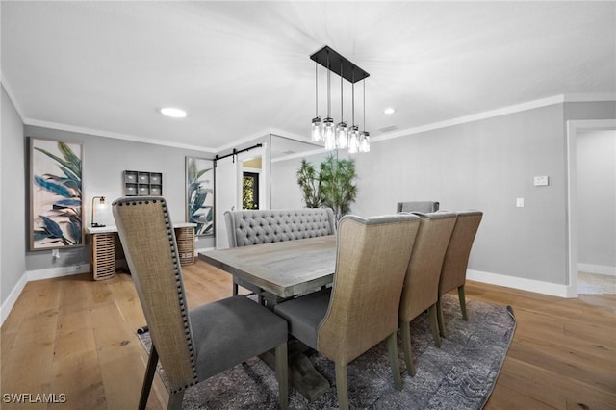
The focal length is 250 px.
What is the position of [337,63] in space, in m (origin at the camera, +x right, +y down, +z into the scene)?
(0.25, -1.20, 2.12)

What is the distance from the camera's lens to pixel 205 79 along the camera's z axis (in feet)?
8.01

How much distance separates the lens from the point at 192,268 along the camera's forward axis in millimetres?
4102

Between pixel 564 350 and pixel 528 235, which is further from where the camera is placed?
pixel 528 235

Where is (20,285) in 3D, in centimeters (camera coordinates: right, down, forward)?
(-345, 97, 303)

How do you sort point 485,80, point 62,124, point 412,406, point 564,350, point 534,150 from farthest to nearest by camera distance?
point 62,124 → point 534,150 → point 485,80 → point 564,350 → point 412,406

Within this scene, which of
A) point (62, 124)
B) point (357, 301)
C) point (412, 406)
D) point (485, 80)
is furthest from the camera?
point (62, 124)

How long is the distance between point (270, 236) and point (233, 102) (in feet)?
5.43

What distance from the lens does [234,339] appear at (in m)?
1.13

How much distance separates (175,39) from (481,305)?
3.65m

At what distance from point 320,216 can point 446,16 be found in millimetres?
2230

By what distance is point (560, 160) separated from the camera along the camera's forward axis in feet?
9.49

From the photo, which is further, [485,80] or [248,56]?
[485,80]

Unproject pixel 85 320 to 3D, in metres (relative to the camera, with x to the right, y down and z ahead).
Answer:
(-2.02, 1.05, 2.28)

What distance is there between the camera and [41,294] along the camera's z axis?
117 inches

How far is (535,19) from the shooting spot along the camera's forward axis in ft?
5.51

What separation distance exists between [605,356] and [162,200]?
2.93 m

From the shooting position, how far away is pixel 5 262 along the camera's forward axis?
2467 millimetres

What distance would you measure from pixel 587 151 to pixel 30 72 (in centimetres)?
695

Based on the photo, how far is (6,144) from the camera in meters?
2.48

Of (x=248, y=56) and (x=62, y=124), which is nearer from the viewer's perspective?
(x=248, y=56)

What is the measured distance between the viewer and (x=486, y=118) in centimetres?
339

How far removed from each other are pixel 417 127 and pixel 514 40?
6.85 ft
